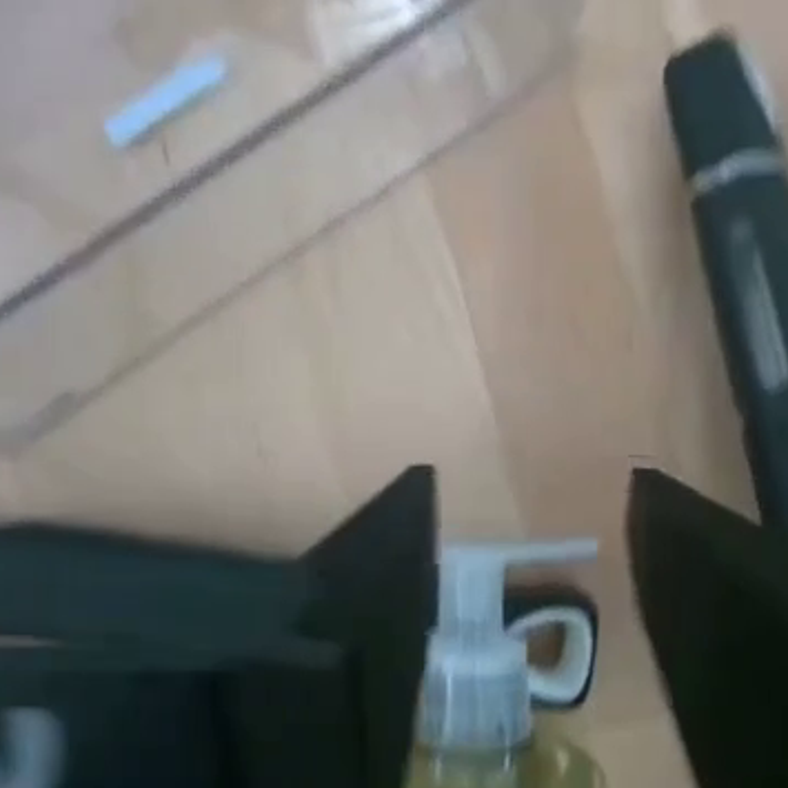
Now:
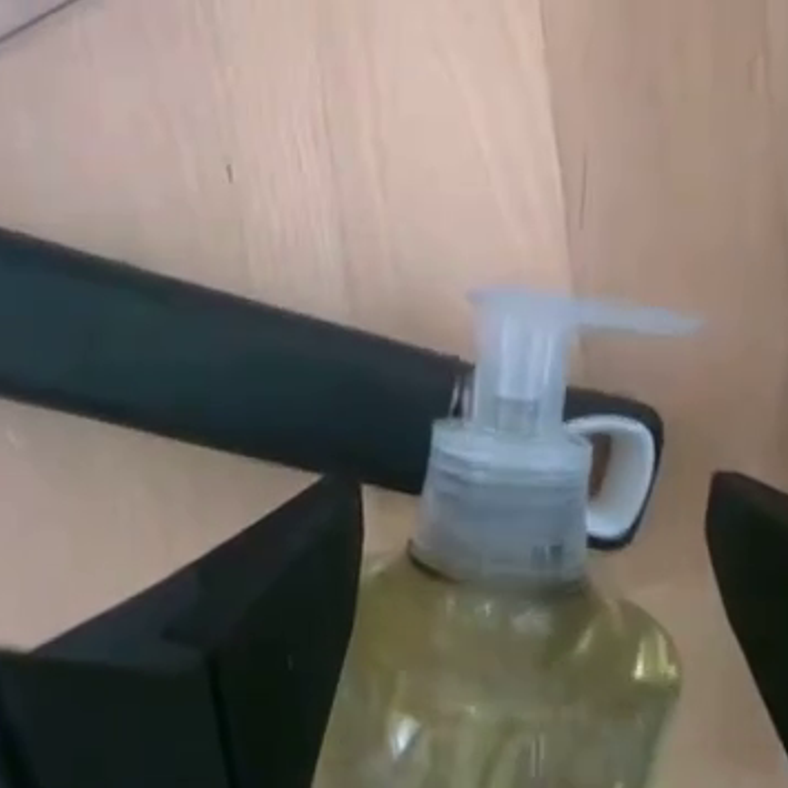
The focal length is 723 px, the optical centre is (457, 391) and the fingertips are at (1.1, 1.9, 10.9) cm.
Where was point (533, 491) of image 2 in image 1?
[489, 685]
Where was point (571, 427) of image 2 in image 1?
[518, 626]
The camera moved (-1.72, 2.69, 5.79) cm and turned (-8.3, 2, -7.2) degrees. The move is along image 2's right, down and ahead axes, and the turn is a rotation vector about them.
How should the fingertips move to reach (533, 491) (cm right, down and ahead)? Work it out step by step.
Match in image 1: (489, 685)
Lens distortion: small
With the camera's turn undone = (489, 685) rotated by (8.3, -2, 7.2) degrees = (434, 569)
Parallax in x = 434 - 533 = -99 px
Pixels from centre = 434 - 457 = -23 px
Depth = (focal length * move right - pixels from centre * move ahead) / parallax = (723 * (-1.72) - (-23) * 5.79) / (-99) = (-1243.56 - (-133.17)) / (-99) = -1110.39 / (-99) = 11.2 cm
Right of the camera = (x - centre x) * depth / focal length = (533 - 457) * 11.2 / 723 = 1.2 cm
Down from the camera = (y - centre y) * depth / focal length = (491 - 391) * 11.2 / 723 = 1.5 cm
From the fingertips = (right, down, depth) - fingertips = (1.2, 1.5, 11.2) - (1.1, 1.9, 10.9) = (0.1, -0.4, 0.3) cm
Between the fingers? yes
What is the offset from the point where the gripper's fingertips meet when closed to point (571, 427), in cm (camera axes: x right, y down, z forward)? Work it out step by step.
Match in image 1: (518, 626)
Lens distortion: small
With the camera's turn undone = (518, 626) rotated by (8.3, -2, 7.2) degrees = (469, 519)
Parallax in x = 469 - 571 = -102 px
Pixels from centre = 469 - 457 = 12 px
Depth = (focal length * move right - pixels from centre * move ahead) / parallax = (723 * (-1.72) - 12 * 5.79) / (-102) = (-1243.56 - 69.48) / (-102) = -1313.04 / (-102) = 12.9 cm
Right of the camera = (x - centre x) * depth / focal length = (571 - 457) * 12.9 / 723 = 2.0 cm
Down from the camera = (y - centre y) * depth / focal length = (427 - 391) * 12.9 / 723 = 0.6 cm
From the fingertips = (right, down, depth) - fingertips = (2.0, 0.6, 12.9) - (1.1, 1.9, 10.9) = (0.9, -1.3, 2.0) cm
Between the fingers? no
